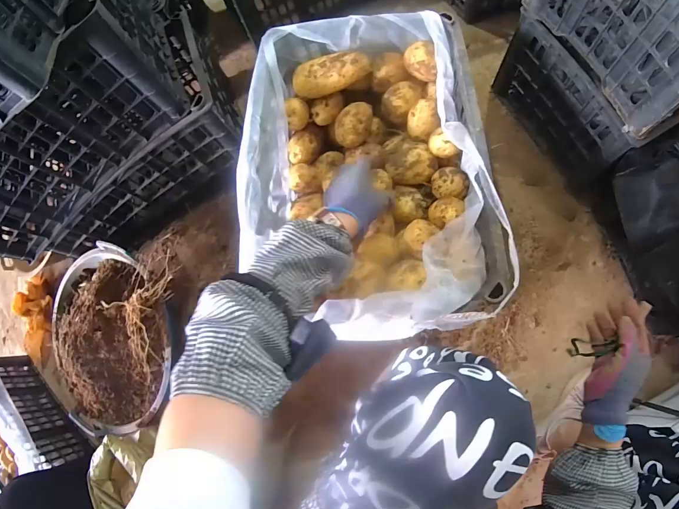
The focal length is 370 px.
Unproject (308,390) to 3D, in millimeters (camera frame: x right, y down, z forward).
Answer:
(-71, 282, 727)

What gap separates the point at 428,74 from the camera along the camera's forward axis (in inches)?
22.04

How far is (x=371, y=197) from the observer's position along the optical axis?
0.508 meters

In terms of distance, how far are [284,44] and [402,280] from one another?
45.6 cm

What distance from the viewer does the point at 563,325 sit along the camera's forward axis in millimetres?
662

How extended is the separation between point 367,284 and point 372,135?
313 millimetres

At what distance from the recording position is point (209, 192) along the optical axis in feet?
2.589

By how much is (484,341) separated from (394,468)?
21.45 inches

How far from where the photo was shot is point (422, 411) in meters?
0.215

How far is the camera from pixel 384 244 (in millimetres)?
549

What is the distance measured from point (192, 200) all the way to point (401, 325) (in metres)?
0.610

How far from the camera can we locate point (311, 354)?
1.186 ft

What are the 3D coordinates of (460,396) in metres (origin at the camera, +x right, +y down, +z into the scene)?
(0.074, 0.089, 0.208)

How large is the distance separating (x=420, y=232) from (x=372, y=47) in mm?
375

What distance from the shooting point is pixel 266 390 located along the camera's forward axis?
0.269 meters

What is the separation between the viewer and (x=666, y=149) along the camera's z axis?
43.4 cm

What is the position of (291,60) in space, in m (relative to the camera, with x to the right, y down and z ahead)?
(-0.103, -0.361, 0.613)

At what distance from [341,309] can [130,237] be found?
2.219ft
